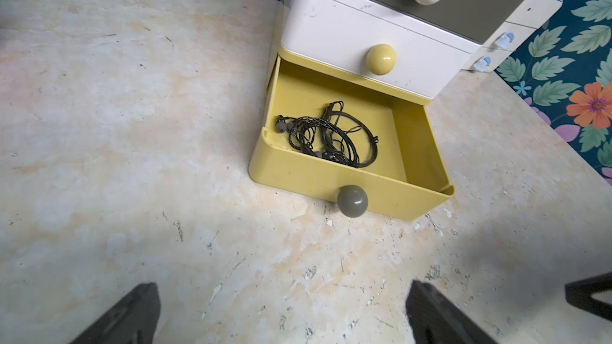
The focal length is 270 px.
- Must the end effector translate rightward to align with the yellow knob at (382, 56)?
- yes
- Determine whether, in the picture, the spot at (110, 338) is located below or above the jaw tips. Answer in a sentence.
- The spot at (110, 338) appears below the jaw tips in the picture.
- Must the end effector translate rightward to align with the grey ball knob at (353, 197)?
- yes
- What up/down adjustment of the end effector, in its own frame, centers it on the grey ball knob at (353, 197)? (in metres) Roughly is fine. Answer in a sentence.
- The TCP, moving up or down in the end effector's frame to center on the grey ball knob at (353, 197), needs to go 0.06 m down.
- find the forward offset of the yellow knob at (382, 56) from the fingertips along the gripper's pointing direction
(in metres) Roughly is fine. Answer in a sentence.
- Along the tool axis, the yellow knob at (382, 56) sits beyond the tool tip by 0.21 m.
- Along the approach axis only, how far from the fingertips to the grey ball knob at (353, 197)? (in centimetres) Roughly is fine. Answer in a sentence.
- The along-axis distance from the fingertips to the grey ball knob at (353, 197) works out to 14 cm.
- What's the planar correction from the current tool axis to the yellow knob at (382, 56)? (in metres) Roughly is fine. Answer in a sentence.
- In the gripper's own frame, pointing the fingers straight at the yellow knob at (382, 56) calls for a shift of 0.09 m right and 0.04 m up.
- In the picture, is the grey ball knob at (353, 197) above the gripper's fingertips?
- Yes.
